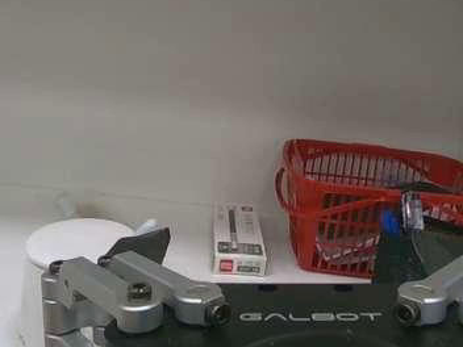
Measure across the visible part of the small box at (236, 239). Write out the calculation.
Real size ≈ 5.6 cm
Endpoints: (213, 239), (263, 239)
Apparent size = 263 - 213 = 50 px
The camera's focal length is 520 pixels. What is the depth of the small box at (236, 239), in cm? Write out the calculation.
Depth = focal length · real size / apparent size = 520 · 5.6 / 50 = 58.2 cm
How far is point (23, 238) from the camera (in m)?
0.558
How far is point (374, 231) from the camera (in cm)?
54.4
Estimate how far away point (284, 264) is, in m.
0.576
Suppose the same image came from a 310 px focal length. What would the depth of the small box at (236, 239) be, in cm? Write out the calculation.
Depth = focal length · real size / apparent size = 310 · 5.6 / 50 = 34.7 cm
